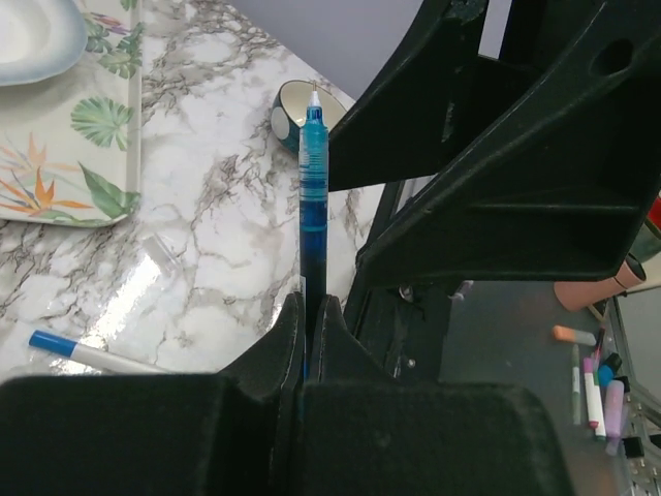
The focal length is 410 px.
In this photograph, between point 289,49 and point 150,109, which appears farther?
point 289,49

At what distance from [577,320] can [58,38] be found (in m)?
0.899

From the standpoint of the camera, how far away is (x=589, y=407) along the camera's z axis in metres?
0.638

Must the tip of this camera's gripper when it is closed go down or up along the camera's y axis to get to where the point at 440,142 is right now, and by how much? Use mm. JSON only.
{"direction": "up", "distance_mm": 66}

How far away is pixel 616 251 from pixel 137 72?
52.5 cm

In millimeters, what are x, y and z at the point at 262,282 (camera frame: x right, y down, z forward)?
(-77, 32, 443)

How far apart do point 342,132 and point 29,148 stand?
1.197ft

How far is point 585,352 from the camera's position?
71.6 cm

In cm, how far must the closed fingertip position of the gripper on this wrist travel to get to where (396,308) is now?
39.5

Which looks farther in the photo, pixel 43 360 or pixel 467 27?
pixel 43 360

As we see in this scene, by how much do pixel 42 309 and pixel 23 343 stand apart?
2.9 centimetres

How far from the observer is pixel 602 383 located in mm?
688

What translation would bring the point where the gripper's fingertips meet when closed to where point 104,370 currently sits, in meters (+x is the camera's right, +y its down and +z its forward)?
(-0.178, 0.076, 0.175)

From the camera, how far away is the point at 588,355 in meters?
0.715

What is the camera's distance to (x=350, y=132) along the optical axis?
154mm

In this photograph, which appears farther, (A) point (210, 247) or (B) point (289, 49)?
(B) point (289, 49)

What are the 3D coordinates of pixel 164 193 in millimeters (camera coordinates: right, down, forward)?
(-181, -64, 432)

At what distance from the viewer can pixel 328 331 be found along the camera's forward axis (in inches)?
4.08

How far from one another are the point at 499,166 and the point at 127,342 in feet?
1.108

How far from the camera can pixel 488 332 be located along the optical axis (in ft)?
1.984

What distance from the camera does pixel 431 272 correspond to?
0.120 m

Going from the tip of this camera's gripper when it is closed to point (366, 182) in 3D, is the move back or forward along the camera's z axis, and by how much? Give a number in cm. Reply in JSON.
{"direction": "forward", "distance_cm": 2.0}

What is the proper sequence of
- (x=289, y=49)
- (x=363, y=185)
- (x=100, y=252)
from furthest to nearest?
(x=289, y=49)
(x=100, y=252)
(x=363, y=185)

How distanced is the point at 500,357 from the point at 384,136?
1.727 feet

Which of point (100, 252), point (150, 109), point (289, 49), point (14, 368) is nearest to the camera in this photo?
point (14, 368)

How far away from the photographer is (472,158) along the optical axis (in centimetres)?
10.6

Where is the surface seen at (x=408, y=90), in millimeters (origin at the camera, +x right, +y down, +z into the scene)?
(29, -62, 153)
